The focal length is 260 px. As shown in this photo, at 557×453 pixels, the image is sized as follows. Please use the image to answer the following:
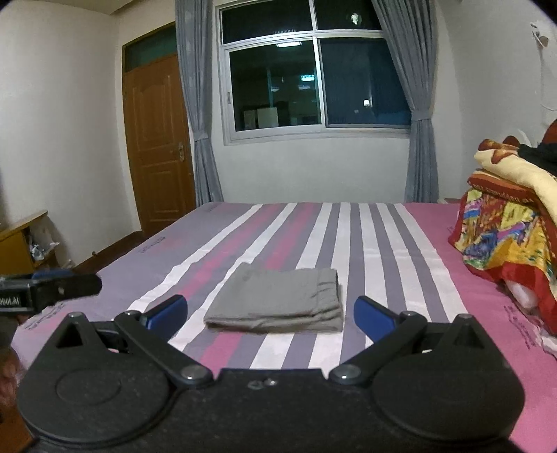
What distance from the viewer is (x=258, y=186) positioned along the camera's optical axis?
230.7 cm

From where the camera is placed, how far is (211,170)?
222.1 centimetres

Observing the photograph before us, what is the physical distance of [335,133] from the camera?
201.3 centimetres

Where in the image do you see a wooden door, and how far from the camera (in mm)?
[158, 146], 2365 mm

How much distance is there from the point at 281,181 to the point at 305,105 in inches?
28.12

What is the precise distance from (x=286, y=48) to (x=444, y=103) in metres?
1.459

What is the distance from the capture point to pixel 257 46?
1.876 meters

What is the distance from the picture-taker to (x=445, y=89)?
1567 mm

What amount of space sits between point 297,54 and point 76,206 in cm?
248.9

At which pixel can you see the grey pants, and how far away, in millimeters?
[278,301], 564 millimeters

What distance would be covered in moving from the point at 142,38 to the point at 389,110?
8.911 ft

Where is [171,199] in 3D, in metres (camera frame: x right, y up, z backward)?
(-1.079, 0.402, -2.546)

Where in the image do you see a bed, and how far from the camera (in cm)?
(400, 251), 80.5 cm

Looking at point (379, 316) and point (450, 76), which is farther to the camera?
point (450, 76)

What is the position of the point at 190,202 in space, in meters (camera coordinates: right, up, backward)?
(-0.840, 0.359, -2.500)

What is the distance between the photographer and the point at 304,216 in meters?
1.259

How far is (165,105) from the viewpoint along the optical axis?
7.187 ft

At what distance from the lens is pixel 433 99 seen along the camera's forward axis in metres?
1.638

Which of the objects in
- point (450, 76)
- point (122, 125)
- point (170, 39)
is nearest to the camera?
point (450, 76)

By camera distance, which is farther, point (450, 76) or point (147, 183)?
point (147, 183)
